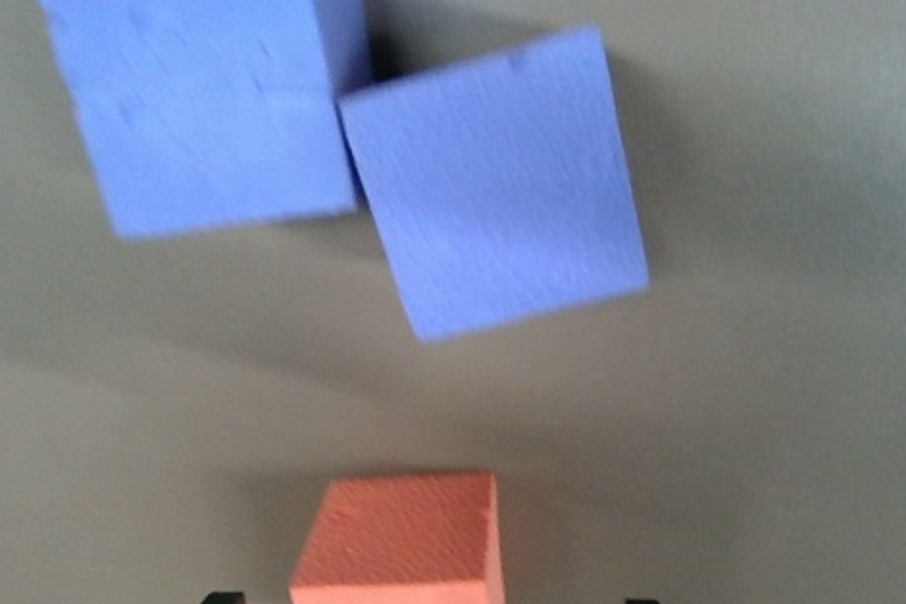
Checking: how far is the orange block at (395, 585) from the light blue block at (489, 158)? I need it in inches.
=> Approximately 5.0 in.
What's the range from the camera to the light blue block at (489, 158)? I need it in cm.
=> Approximately 16.8 cm.
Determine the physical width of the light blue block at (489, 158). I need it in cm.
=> Approximately 5.8 cm.
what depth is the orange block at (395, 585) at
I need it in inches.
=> Approximately 8.8 in.
